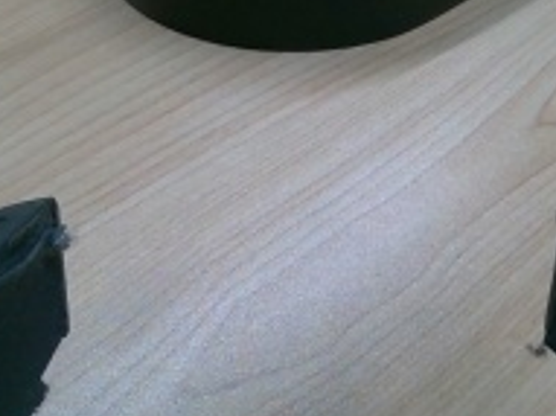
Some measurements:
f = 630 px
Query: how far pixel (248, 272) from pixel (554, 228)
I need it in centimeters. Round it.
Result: Around 8 centimeters.
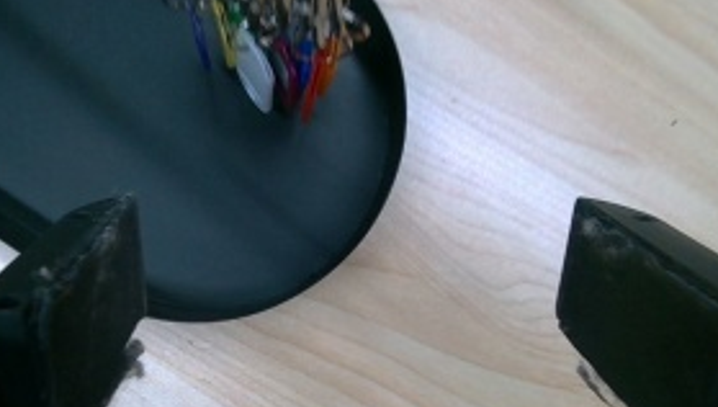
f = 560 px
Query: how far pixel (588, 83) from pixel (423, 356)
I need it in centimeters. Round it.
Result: Around 14 centimeters.
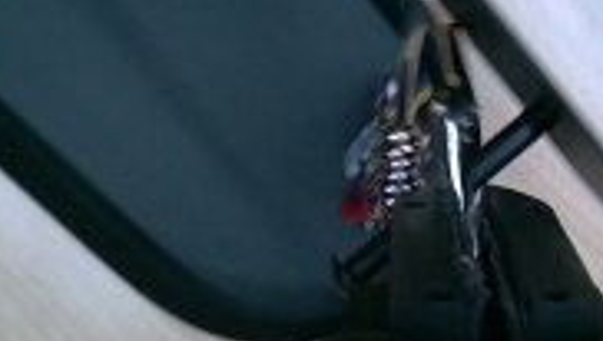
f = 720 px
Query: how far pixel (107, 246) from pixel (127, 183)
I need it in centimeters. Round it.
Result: Around 3 centimeters.
